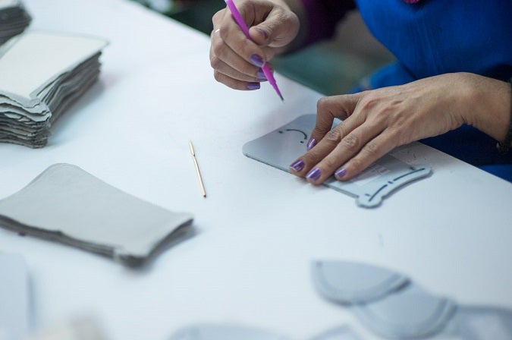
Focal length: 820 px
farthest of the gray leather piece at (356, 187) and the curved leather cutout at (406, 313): the gray leather piece
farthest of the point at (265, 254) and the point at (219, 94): the point at (219, 94)
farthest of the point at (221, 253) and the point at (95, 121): the point at (95, 121)
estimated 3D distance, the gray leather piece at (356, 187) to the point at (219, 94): 265 mm
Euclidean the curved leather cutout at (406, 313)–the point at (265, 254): 145 mm
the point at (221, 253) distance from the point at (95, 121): 298 mm
